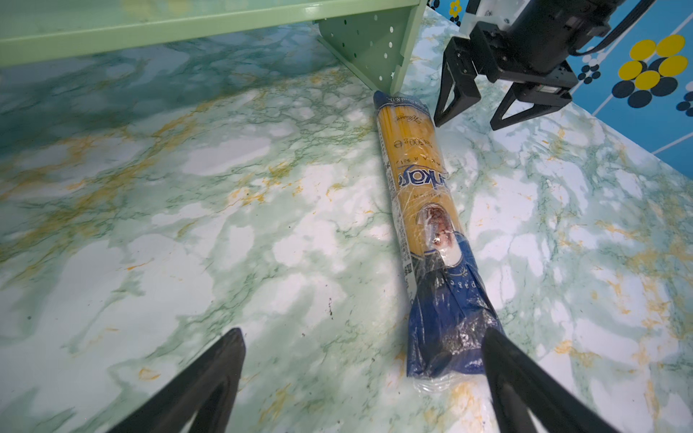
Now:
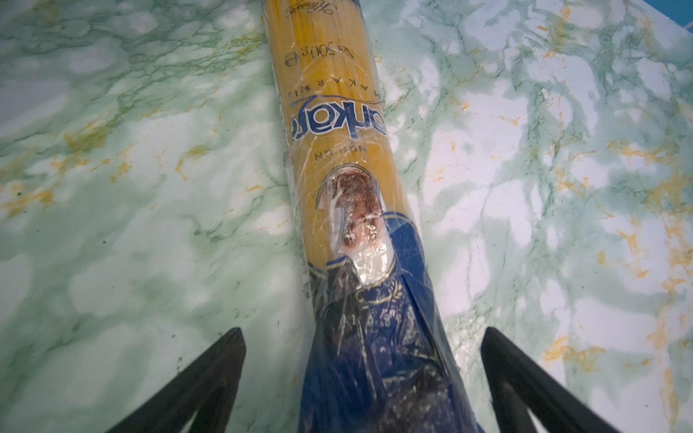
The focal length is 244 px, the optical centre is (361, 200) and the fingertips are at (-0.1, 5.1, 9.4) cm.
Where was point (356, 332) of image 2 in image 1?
[444, 287]
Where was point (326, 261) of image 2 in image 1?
[424, 251]
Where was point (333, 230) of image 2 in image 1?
[427, 235]
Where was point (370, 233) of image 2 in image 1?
[448, 240]
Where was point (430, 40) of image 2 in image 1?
[470, 141]
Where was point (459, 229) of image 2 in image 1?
[493, 257]
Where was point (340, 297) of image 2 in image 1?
[433, 269]
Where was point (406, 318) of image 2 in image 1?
[471, 286]
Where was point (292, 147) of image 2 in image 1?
[400, 190]
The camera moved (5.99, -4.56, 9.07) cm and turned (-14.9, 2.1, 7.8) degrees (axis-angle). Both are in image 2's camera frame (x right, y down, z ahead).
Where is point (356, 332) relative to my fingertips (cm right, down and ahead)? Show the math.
Same point in image 1: (444, 287)
Lens distortion: small
With the camera's turn undone = (444, 287) rotated by (14.9, -2.1, -7.8) degrees = (436, 209)
Disparity in y = 209 - 332 = -123 px
Pixels from centre = 209 - 200 = 9 px
Depth = (focal length * move down - pixels from centre * move ahead) / disparity = (244 * (-4.56) - 9 * 9.07) / (-123) = (-1112.64 - 81.63) / (-123) = -1194.27 / (-123) = 9.7 cm
Right of the camera ~ -0.2 cm
Down from the camera ~ 4.9 cm
Offset = (right, down, depth) - fingertips = (-0.2, 4.9, 9.7) - (-0.1, 5.1, 9.4) = (-0.1, -0.2, 0.3) cm
Would the fingertips close on that exact spot? yes
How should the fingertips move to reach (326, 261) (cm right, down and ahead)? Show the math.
Same point in image 1: (424, 251)
Lens distortion: small
With the camera's turn undone = (424, 251) rotated by (14.9, -2.1, -7.8) degrees = (416, 179)
Disparity in x = 416 - 326 = 90 px
Pixels from centre = 416 - 361 = 55 px
Depth = (focal length * move right - pixels from centre * move ahead) / disparity = (244 * 5.99 - 55 * 9.07) / 90 = (1461.56 - 498.85) / 90 = 962.71 / 90 = 10.7 cm
Right of the camera ~ -1.5 cm
Down from the camera ~ 2.5 cm
Offset = (right, down, depth) - fingertips = (-1.5, 2.5, 10.7) - (-0.1, 5.1, 9.4) = (-1.4, -2.6, 1.3) cm
Would the fingertips close on that exact spot? no
